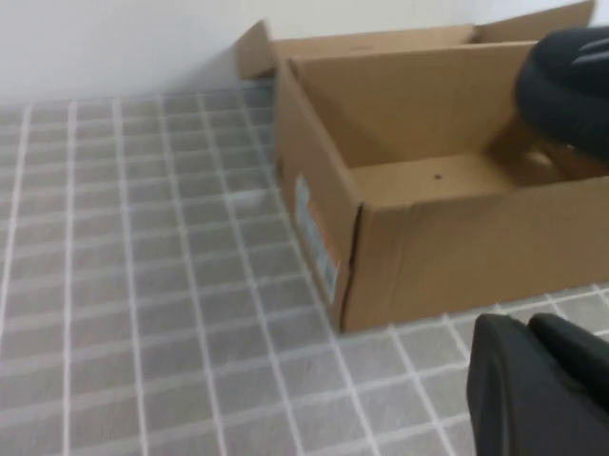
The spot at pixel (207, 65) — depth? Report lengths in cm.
approx. 70.1cm
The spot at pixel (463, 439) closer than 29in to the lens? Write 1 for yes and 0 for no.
1
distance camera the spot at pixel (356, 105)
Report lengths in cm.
approx. 55.5cm
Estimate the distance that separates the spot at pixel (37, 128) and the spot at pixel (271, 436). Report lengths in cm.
approx. 44.7cm
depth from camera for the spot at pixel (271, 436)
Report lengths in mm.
approx. 387mm
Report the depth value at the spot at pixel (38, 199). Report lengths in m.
approx. 0.551m
